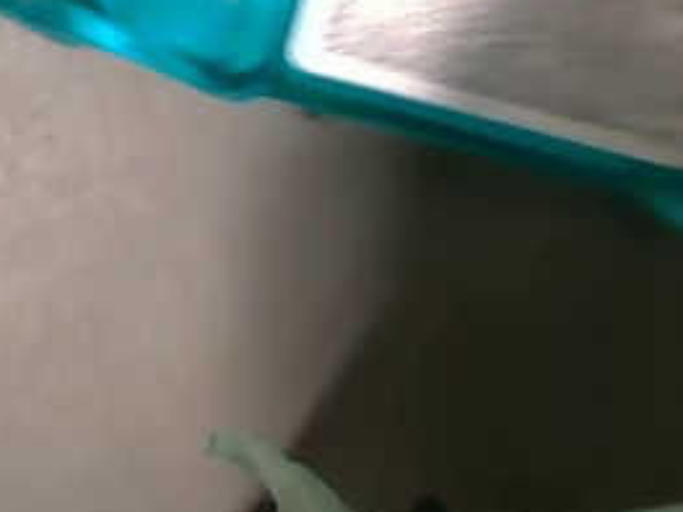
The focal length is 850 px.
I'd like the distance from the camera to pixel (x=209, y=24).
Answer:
8.9 centimetres
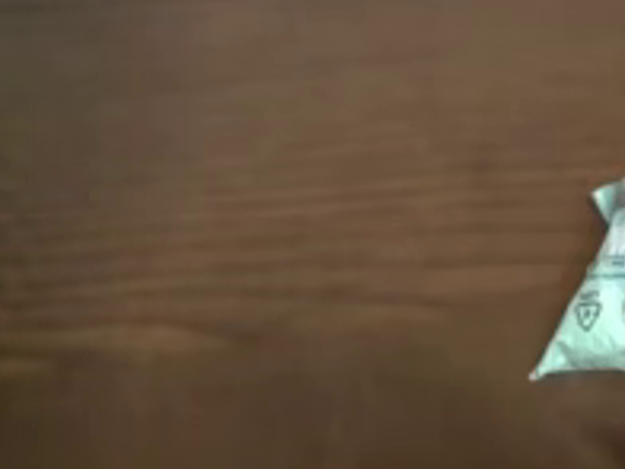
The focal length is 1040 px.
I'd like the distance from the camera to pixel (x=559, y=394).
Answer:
32.1 centimetres
